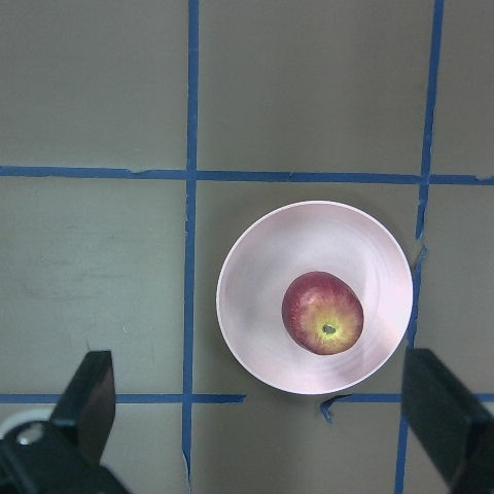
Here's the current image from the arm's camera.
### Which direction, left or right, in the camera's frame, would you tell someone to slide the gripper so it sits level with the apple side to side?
Right

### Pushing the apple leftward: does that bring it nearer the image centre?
Yes

